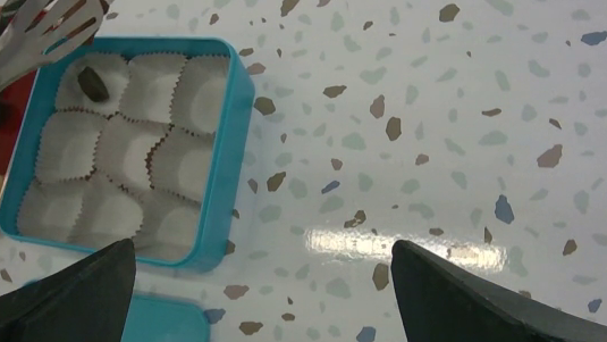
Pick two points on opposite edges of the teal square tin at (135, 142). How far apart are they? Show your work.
True size ≈ 19.8 cm
Endpoints: (23, 121), (240, 163)
Apparent size = sqrt((240 - 23)^2 + (163 - 121)^2) = 221 px
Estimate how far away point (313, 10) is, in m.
0.404
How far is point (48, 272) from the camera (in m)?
0.407
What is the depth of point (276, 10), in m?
0.414
